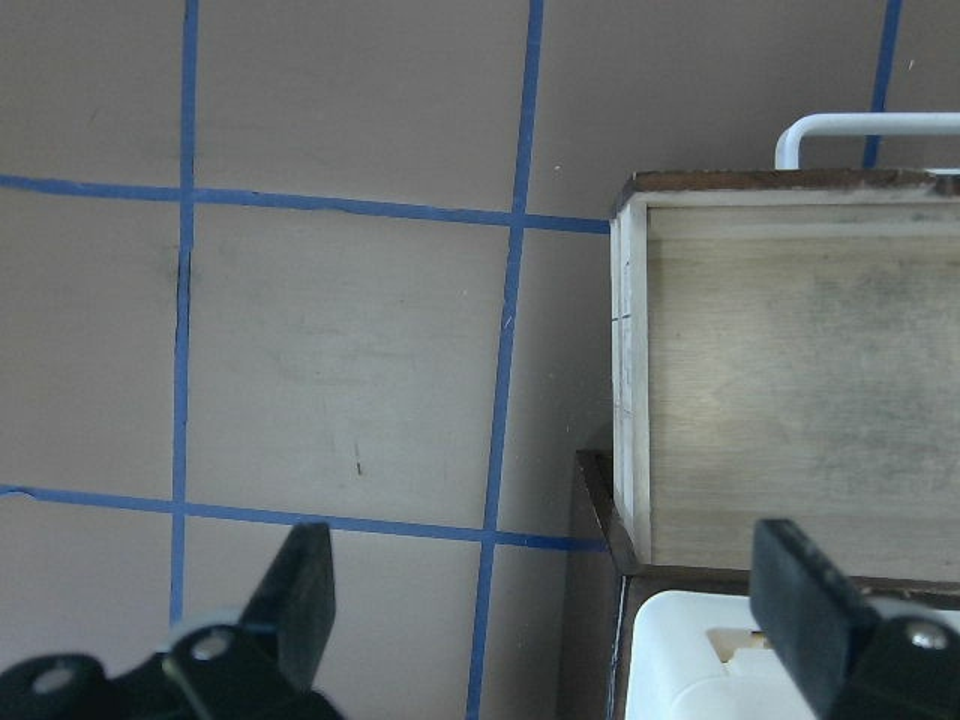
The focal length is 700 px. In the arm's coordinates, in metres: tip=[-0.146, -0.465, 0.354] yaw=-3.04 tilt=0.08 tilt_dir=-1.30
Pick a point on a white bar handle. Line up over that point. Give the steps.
White bar handle: at (828, 123)
Spot straight below the gripper: (526, 350)
Offset right in the picture ~ 0.151 m
Offset up in the picture ~ 0.129 m
Picture right, in the arm's axes = (cos(yaw), sin(yaw)) = (cos(-3.04), sin(-3.04)) = (-0.995, -0.101)
Picture up, in the arm's axes = (-sin(yaw), cos(yaw)) = (0.101, -0.995)
Move = offset right * picture right + offset up * picture up = 0.151 * (-0.995, -0.101) + 0.129 * (0.101, -0.995) = (-0.137, -0.144) m
Goal = tip + move = (-0.146, -0.465) + (-0.137, -0.144) = (-0.283, -0.609) m
Distance to move = sqrt((-0.137)**2 + (-0.144)**2) = 0.199 m
Lined up to begin with (within 0.02 m)? 0.199 >= 0.02, so no
